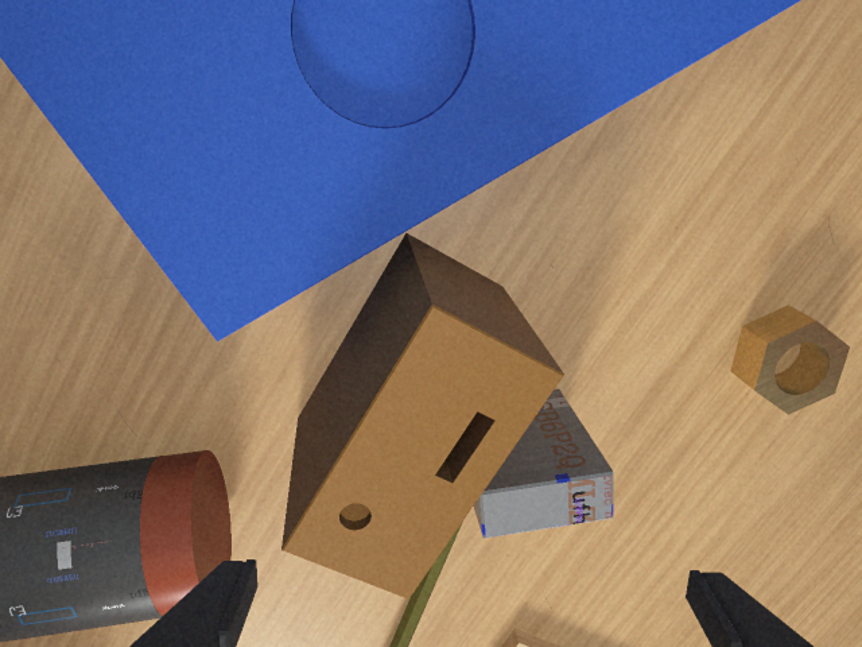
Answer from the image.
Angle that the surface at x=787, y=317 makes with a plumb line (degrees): 0
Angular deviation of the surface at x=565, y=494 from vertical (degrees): 90
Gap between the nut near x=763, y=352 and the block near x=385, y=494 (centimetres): 9
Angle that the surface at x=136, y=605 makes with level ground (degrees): 15
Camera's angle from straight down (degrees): 22
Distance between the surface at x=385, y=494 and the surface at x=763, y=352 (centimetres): 15
